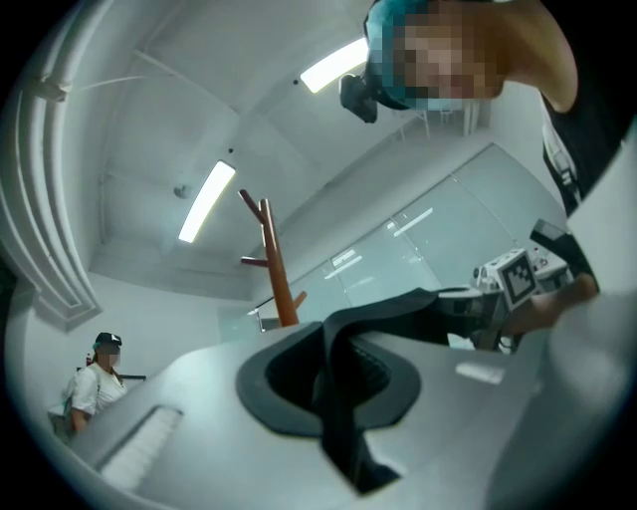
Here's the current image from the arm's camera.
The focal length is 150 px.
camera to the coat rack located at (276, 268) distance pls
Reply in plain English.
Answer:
28 centimeters or so.
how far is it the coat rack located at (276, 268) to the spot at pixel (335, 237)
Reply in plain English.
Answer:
About 216 centimeters apart.
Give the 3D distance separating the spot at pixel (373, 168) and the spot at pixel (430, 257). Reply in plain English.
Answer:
167 centimeters
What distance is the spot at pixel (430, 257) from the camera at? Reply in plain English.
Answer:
I'd say 162 centimeters.
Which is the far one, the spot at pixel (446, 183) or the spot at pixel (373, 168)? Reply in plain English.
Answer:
That would be the spot at pixel (373, 168).
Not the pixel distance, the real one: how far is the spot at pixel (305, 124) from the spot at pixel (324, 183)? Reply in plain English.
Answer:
Best guess: 111 centimeters.
